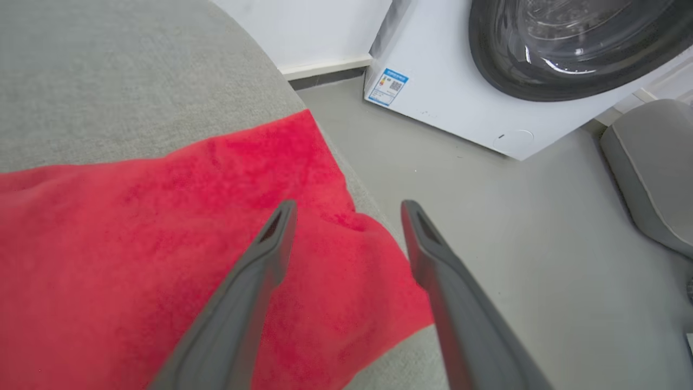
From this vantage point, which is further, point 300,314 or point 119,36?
point 119,36

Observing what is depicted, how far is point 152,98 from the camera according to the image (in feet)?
0.577

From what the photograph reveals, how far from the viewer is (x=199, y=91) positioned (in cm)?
19.5

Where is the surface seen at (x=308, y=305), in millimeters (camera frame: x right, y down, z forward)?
(-19, 58, 135)

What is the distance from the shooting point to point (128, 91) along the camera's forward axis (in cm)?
17.1

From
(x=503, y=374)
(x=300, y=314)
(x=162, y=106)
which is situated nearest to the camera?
(x=503, y=374)

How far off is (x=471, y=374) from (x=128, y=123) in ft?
0.681

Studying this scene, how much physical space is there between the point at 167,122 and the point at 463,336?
19.7 cm

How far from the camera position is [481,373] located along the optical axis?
5.3 cm

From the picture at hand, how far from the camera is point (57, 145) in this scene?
0.136m

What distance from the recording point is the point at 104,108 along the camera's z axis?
158 mm

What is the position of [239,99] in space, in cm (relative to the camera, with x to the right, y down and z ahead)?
(-8.3, -7.2, 20.6)

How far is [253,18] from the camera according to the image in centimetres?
46.5

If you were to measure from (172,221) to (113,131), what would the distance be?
0.072m

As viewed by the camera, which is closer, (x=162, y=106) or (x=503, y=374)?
(x=503, y=374)

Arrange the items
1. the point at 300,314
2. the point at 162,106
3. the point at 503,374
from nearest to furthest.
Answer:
1. the point at 503,374
2. the point at 300,314
3. the point at 162,106

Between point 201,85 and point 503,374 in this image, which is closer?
point 503,374

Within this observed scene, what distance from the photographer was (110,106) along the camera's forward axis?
161 millimetres

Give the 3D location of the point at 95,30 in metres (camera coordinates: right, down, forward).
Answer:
(-0.189, -0.123, 0.190)

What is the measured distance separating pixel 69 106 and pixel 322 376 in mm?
208

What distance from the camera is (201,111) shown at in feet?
0.611

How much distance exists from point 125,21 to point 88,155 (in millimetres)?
141

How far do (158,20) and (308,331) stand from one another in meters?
0.276
